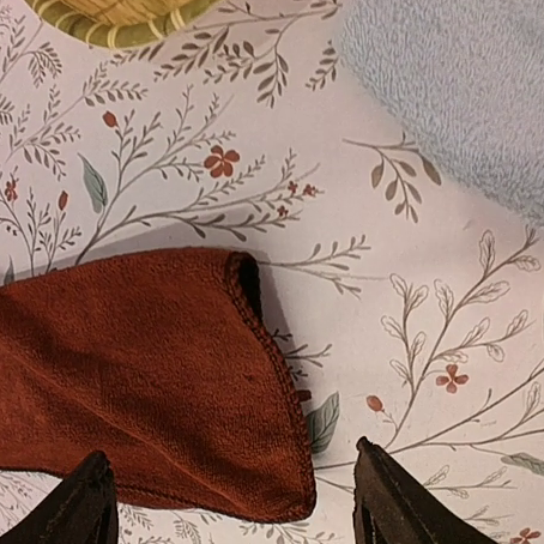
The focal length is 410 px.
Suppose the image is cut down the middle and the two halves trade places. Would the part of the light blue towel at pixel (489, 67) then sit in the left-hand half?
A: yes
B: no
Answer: A
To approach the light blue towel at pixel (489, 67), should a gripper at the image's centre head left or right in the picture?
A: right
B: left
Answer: A
